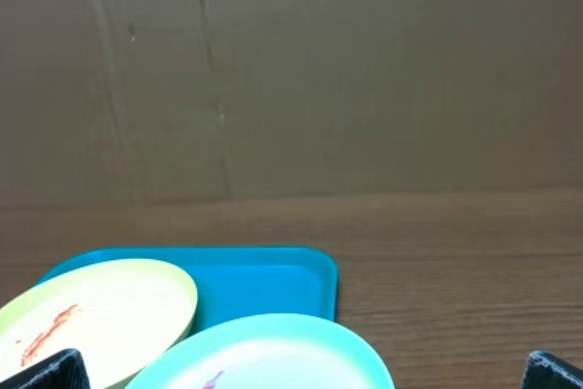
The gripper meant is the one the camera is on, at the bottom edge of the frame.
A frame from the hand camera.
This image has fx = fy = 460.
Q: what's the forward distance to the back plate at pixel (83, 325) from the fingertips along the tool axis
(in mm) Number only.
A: 251
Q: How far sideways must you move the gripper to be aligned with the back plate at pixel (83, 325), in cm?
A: 19.7 to the left
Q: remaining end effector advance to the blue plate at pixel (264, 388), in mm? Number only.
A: 166
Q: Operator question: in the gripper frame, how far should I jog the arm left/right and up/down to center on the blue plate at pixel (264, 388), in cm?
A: 2.7 to the left / 17.5 down
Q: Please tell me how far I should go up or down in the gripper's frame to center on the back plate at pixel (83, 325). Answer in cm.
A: 19.0 down
